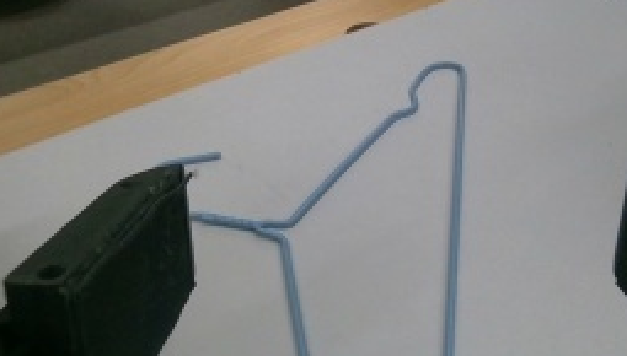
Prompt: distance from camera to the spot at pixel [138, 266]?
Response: About 7.9 cm.

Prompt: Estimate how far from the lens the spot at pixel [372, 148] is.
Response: About 37.1 cm from the camera.

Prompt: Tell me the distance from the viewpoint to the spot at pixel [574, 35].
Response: Depth: 47.1 cm.

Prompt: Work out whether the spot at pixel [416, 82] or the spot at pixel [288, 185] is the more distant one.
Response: The spot at pixel [416, 82] is further away.

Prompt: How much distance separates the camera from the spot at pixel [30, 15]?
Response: Its depth is about 163.3 cm.

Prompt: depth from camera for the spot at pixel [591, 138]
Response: That's 37.6 cm.

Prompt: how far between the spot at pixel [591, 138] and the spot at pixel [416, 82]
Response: Around 13.7 cm, point to point.

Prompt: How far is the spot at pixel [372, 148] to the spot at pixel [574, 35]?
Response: It comes to 24.9 cm.

